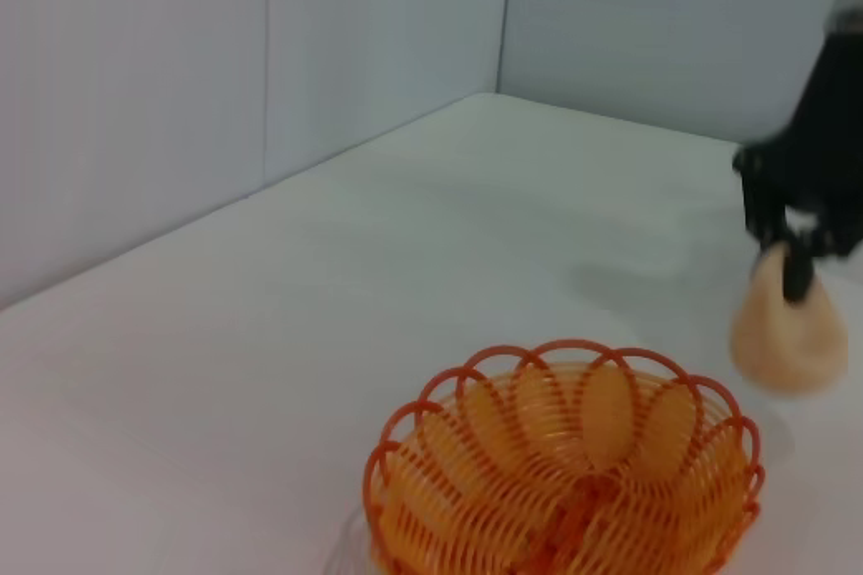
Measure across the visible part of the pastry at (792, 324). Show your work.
Real span ≈ 5.9 cm
Edges: (747, 379), (824, 288)
Apparent span = √((824 − 747)² + (379 − 288)²) = 119 px
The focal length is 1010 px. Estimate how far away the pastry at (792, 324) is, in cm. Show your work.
Depth = focal length × real span / apparent span = 1010 × 5.9 / 119 = 50.1 cm
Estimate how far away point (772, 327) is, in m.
0.471
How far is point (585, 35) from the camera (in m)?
0.982
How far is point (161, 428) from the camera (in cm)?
43.9
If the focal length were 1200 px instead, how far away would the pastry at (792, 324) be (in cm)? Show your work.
Depth = focal length × real span / apparent span = 1200 × 5.9 / 119 = 59.5 cm
